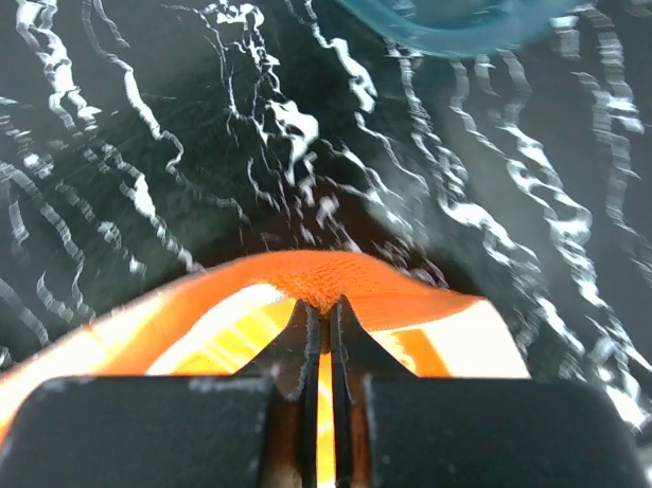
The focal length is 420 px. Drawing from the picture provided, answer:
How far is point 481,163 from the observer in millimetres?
296

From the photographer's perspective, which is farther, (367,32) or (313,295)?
(367,32)

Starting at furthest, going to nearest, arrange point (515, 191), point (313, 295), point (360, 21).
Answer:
point (515, 191) → point (360, 21) → point (313, 295)

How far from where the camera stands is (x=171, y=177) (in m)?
0.303

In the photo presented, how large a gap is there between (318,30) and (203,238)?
0.553ft

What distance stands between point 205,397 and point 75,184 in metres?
0.329

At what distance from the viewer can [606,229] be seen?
304 mm

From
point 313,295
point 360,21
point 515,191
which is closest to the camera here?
point 313,295

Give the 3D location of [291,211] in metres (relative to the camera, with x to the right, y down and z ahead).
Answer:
(-0.026, -0.024, 0.307)

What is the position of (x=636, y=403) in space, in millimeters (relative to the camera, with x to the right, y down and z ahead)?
(257, 132, 335)

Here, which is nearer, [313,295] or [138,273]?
[313,295]

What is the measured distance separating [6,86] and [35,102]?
2.1cm

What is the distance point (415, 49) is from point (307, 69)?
0.074m

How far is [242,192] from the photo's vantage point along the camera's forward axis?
30.5 centimetres

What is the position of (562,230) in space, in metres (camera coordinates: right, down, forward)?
(0.176, -0.010, 0.305)

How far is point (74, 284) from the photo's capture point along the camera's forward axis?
0.322m

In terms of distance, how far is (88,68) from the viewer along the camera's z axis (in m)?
0.289

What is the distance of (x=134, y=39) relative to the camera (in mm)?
285

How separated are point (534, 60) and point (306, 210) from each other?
188 millimetres

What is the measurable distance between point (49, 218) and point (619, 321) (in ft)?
1.465

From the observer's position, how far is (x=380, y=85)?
0.287m

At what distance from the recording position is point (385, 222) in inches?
12.09
